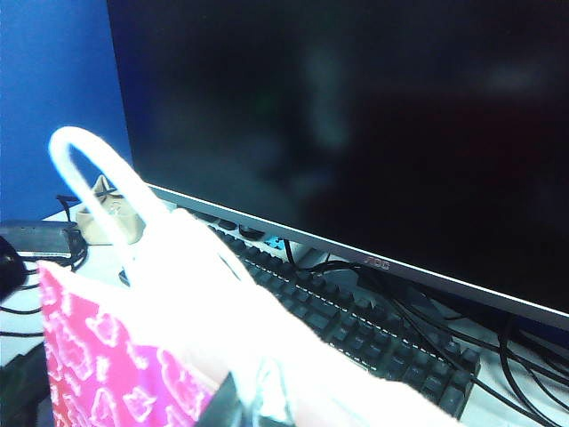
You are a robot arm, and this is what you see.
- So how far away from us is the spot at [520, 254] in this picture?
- Its depth is about 33.2 cm.
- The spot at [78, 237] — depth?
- It's about 59.6 cm away.
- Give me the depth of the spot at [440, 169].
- Depth: 32.8 cm.
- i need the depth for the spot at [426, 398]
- Depth: 37.9 cm.
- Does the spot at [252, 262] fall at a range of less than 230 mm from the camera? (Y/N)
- N
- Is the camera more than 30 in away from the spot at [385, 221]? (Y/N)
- N
